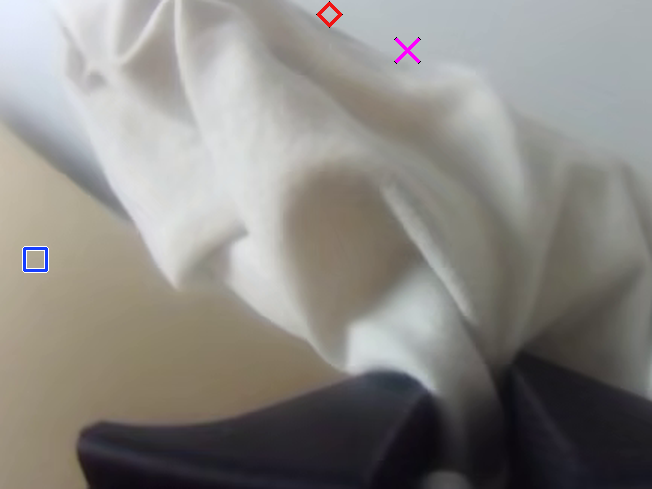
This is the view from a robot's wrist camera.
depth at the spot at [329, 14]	47.0 centimetres
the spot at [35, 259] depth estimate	51.2 centimetres
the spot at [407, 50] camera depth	45.0 centimetres
